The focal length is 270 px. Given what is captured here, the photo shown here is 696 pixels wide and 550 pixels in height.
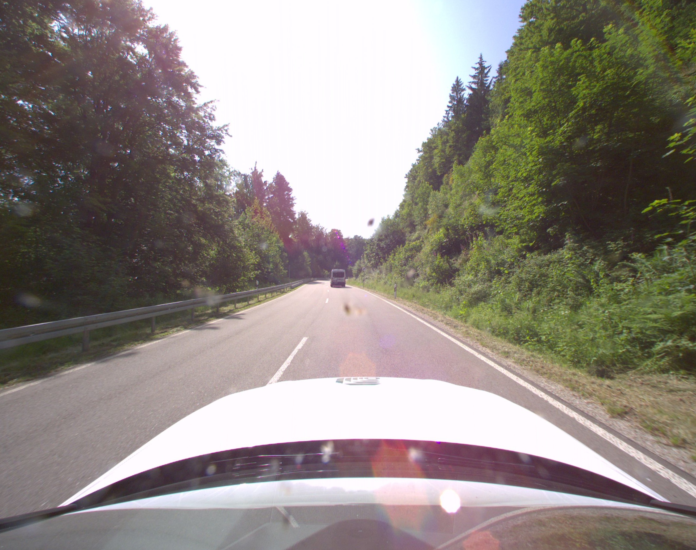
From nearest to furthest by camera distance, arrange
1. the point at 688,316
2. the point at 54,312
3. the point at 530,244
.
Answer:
the point at 688,316, the point at 54,312, the point at 530,244

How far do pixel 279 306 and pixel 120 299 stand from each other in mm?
6300

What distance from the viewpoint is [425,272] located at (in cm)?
2185

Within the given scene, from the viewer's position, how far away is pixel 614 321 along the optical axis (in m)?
5.45

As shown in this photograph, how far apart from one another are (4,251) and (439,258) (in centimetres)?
2064

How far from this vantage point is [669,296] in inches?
185

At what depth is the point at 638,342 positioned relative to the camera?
512cm

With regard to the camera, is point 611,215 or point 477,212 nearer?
point 611,215

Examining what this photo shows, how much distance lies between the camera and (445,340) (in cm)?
614

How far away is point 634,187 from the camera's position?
1008 centimetres

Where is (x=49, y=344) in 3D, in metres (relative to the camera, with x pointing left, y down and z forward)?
(7.35, 1.71, 6.86)

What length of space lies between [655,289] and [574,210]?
241 inches

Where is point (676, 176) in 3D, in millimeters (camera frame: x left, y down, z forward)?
(-10813, -3187, 8649)

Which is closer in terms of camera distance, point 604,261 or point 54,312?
point 604,261

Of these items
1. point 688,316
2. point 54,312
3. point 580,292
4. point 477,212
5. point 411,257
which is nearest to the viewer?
point 688,316

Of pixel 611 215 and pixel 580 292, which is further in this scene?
pixel 611 215

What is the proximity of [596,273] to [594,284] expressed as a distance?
1.29 meters

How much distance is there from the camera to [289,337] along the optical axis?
6814 millimetres

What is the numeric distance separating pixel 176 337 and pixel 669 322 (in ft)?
35.2

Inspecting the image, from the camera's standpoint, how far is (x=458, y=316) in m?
11.1

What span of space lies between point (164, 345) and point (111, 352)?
0.96 meters

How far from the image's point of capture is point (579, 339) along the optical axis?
5.51m

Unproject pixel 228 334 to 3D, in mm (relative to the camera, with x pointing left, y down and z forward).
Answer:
(3294, 1617, 7567)
